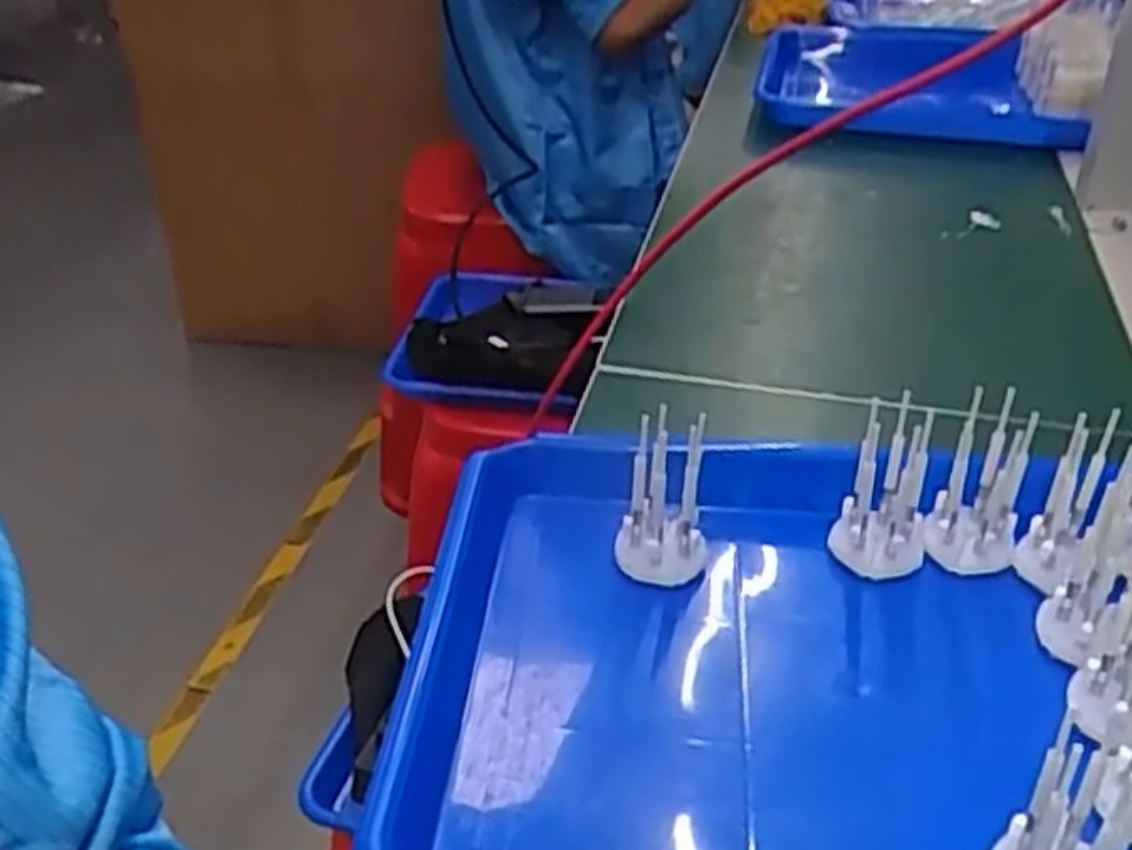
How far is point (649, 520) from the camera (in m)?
0.445
